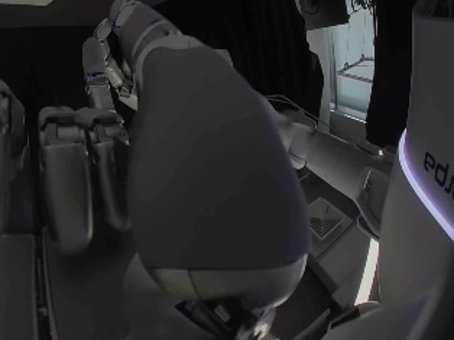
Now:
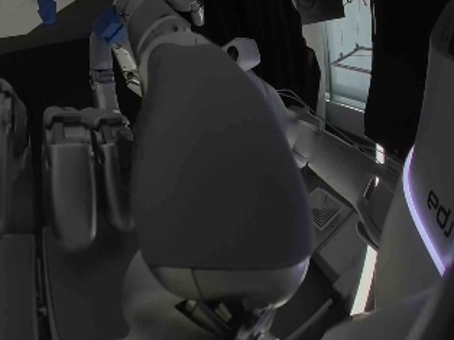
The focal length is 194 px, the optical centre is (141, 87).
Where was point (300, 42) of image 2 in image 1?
[303, 47]
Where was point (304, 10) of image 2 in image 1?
[308, 16]
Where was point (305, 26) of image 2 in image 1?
[310, 32]
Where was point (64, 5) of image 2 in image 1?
out of view
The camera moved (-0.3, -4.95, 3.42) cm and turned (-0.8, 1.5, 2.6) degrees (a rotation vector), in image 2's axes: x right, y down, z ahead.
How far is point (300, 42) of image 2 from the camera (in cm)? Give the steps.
Match in image 1: (303, 47)
Lens distortion: too large to triangulate
Estimated depth ≈ 118.5 cm
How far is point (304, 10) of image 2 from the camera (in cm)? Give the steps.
Match in image 1: (308, 16)
Lens distortion: too large to triangulate
Estimated depth ≈ 122.1 cm
